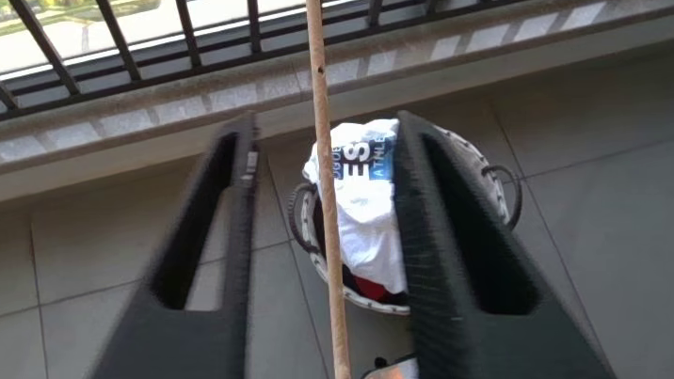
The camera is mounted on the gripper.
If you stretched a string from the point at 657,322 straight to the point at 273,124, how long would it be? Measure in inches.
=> 39.7 in
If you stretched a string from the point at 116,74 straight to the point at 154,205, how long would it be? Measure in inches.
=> 13.7 in
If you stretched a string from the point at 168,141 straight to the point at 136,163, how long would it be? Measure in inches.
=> 4.0 in
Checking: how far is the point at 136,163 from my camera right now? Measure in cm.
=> 141.0 cm
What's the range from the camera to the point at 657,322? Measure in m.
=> 1.521 m
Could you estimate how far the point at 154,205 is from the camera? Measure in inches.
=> 56.8 in
